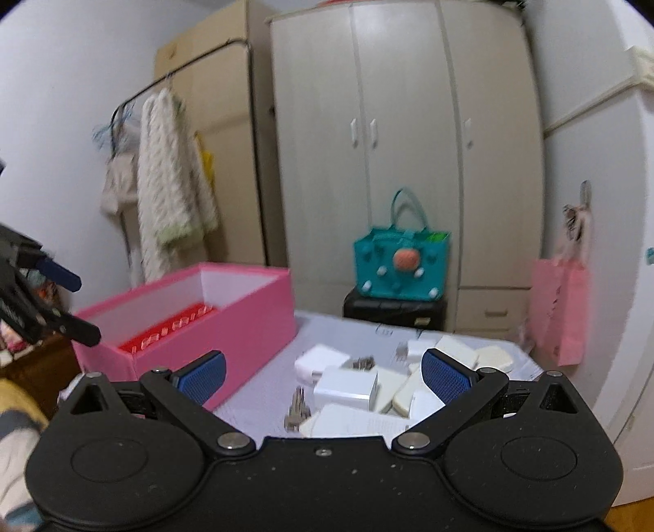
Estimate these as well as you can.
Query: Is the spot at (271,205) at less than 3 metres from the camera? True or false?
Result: True
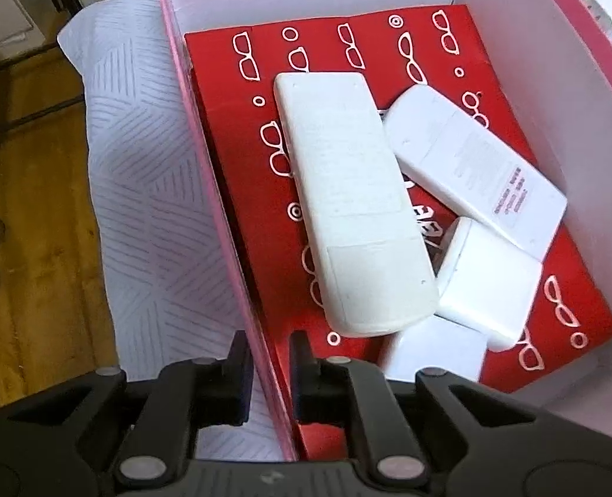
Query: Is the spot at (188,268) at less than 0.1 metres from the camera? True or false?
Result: False
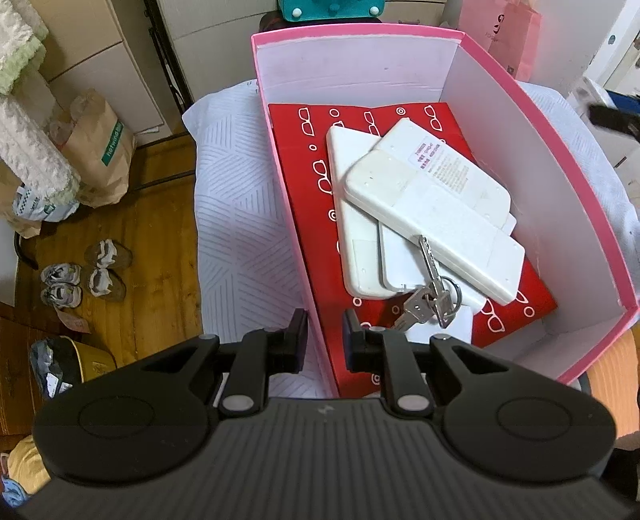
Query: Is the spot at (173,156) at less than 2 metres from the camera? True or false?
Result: True
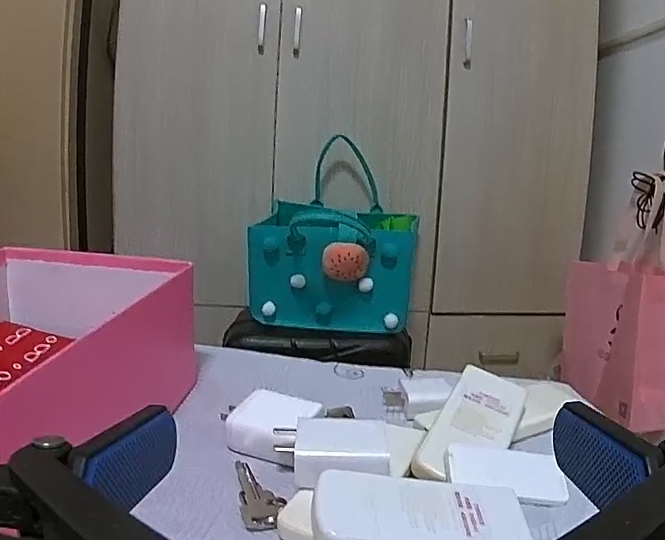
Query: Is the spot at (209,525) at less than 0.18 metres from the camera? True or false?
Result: False
